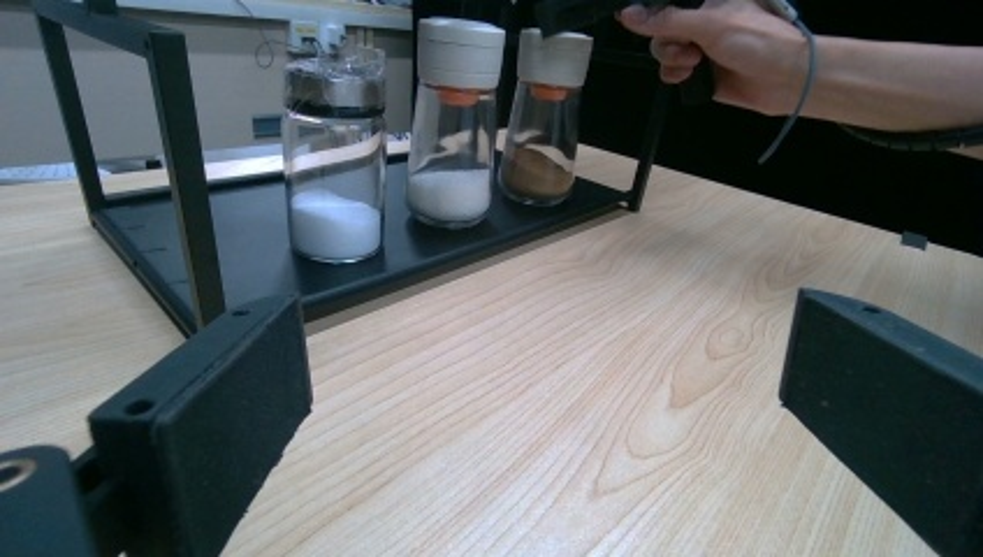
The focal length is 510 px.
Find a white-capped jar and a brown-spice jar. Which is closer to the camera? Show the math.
White-capped jar: pixel (457, 121), depth ≈ 36.5 cm
Brown-spice jar: pixel (539, 119), depth ≈ 42.9 cm
Depths: 36.5 < 42.9
Closer to the camera: white-capped jar
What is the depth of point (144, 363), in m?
0.236
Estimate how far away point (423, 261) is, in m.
0.334
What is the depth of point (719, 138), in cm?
85.3
